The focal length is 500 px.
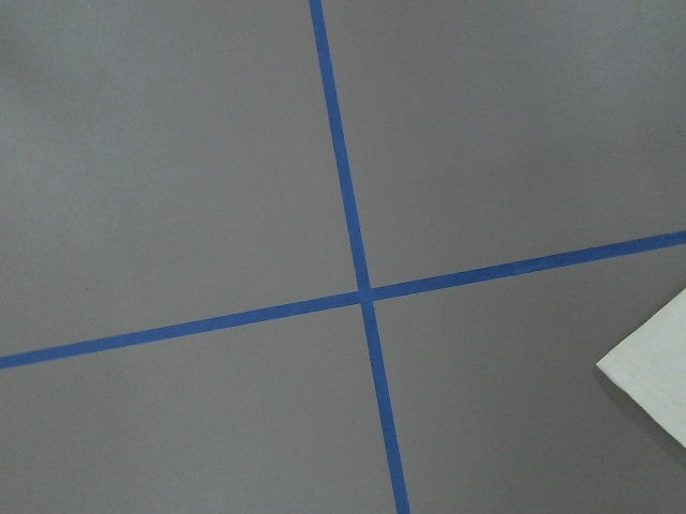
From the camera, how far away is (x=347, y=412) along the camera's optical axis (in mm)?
378

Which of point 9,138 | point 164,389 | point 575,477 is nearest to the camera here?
point 575,477

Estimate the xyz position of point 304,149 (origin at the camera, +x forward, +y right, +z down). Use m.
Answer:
(0.401, -0.031, -0.089)

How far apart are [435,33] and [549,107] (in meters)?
0.107

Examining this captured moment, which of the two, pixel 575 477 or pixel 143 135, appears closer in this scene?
pixel 575 477

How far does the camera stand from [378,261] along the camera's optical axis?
387 millimetres

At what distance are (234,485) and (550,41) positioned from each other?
0.423 metres

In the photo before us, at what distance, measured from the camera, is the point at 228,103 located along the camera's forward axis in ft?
1.345

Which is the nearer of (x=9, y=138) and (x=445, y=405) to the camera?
(x=445, y=405)

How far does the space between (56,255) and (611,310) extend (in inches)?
17.26

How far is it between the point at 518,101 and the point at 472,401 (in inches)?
9.19

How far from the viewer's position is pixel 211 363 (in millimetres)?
391

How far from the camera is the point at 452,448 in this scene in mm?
369

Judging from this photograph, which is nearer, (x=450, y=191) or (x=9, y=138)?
(x=450, y=191)

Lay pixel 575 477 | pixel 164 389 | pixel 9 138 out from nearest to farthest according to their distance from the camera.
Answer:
pixel 575 477 < pixel 164 389 < pixel 9 138

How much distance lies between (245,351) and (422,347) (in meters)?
0.137

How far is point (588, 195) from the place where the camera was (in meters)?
0.377

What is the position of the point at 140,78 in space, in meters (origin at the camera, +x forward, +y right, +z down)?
(0.418, -0.170, -0.152)

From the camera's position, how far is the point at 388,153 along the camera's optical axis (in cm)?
39.4

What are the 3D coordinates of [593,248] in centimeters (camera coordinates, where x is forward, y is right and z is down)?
(37.3, 18.7, -0.8)

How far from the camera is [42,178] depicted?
418 mm

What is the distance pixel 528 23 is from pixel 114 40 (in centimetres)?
34.4

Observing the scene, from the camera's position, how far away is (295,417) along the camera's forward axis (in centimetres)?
38.1
